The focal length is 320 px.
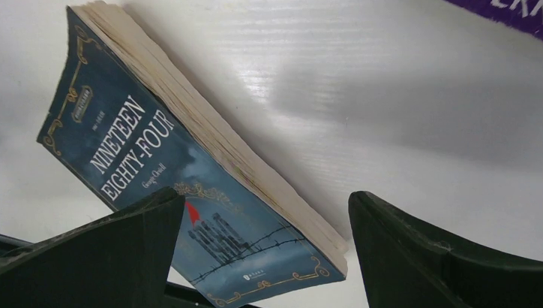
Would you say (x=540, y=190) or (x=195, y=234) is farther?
(x=195, y=234)

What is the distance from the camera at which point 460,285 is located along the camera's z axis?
0.210 feet

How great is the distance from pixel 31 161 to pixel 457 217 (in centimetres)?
34.9

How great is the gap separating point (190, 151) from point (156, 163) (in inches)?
1.41

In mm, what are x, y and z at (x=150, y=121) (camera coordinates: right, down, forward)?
(-72, -19, 191)

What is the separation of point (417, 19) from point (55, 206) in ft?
1.140

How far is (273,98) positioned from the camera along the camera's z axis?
0.618 feet

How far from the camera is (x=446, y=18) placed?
14.4 centimetres

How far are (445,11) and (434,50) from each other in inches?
0.66

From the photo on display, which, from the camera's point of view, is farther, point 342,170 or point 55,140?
point 55,140

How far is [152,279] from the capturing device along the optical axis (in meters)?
0.112

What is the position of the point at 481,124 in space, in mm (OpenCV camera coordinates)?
(104, -15, 159)

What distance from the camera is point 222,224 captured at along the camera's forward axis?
8.55 inches

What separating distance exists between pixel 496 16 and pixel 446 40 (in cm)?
2.9

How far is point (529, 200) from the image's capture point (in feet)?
0.553

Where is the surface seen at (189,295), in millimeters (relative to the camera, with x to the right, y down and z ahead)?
(-81, 140, 317)

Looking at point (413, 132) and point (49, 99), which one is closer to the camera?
point (413, 132)

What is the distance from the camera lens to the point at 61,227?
33.2 centimetres

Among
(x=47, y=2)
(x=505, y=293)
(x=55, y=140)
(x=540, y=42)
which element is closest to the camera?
(x=505, y=293)

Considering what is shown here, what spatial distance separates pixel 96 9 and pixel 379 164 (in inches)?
6.91

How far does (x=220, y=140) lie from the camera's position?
0.184 metres

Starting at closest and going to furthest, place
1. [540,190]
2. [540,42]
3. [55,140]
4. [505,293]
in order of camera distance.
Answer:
1. [505,293]
2. [540,42]
3. [540,190]
4. [55,140]

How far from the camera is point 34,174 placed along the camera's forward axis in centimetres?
30.3
